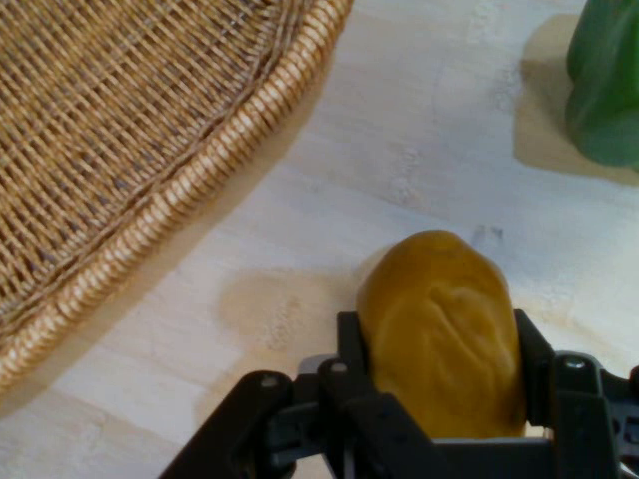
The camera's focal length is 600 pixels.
How far off is the green bell pepper at (606, 83) from the spot at pixel (270, 356)?
a) 160 millimeters b) 78 millimeters
a)

How far off is the wicker basket at (129, 130) from the spot at pixel (52, 196)?
a) 43 millimeters b) 98 millimeters c) 65 millimeters
a)

How far off is the wooden cutting board at (329, 229) from the yellow-orange potato-like vegetable at (439, 319)?
a) 107 millimeters b) 55 millimeters
a)

How far off is the spot at pixel (360, 90) from the spot at pixel (487, 360)?
a) 83 millimeters b) 151 millimeters
b)

How far off is the spot at pixel (54, 174) from the spot at pixel (244, 302)?
a) 60 millimeters b) 37 millimeters c) 98 millimeters d) 162 millimeters
c)

From where this photo was taken, how far away is the yellow-orange potato-like vegetable at (439, 319)?
a) 344 millimeters b) 71 millimeters c) 157 millimeters d) 756 millimeters
c)

the depth at the spot at pixel (52, 196)?
a) 461 millimeters b) 260 millimeters
b)

Tell me whether the green bell pepper at (606, 83) is closer to the camera than the wooden cutting board at (329, 229).
a) Yes b) No
a)

